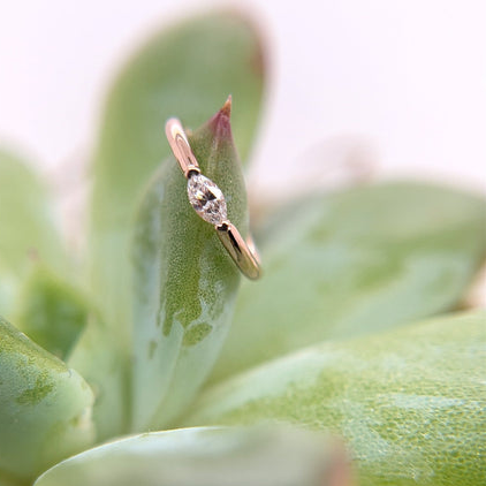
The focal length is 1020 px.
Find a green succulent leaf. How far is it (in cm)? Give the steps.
Position in the image: (141, 134)
Edge pixels: (92, 293), (226, 12)
Size in pixels = √((226 − 92)² + (293 − 12)²) = 311 px
Physical size ≈ 4.6 cm
Depth = focal length × physical size / size in pixels = 1020 × 4.6 / 311 = 15.1 cm
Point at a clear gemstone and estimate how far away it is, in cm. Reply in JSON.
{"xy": [206, 198], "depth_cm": 10.1}
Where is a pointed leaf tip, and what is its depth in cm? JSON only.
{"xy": [1, 386], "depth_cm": 10.6}
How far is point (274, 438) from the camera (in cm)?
8.2
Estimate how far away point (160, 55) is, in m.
0.155
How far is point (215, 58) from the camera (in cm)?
15.2
